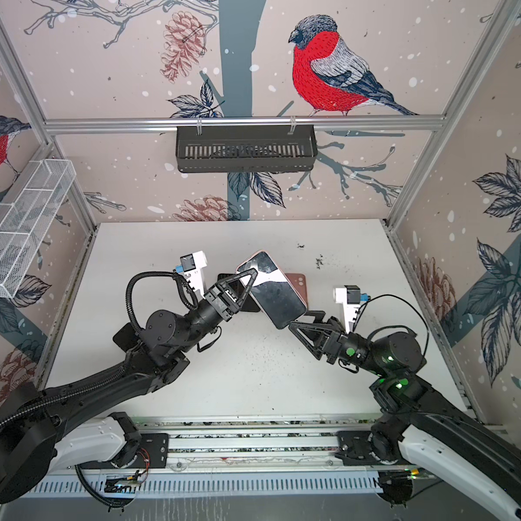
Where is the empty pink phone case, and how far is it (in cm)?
(297, 281), 107.1 cm
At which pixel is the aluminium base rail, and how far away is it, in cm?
(195, 446), 75.7 cm
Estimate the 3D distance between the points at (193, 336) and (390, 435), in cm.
45.1
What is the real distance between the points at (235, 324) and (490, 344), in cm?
66.8
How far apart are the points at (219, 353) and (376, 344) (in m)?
0.457
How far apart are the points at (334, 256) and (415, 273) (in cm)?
30.1
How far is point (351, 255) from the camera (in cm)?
114.5
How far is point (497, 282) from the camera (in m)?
0.781
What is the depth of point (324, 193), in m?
1.214
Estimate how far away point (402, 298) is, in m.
0.536
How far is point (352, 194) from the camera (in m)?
1.206
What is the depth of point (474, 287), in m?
0.853
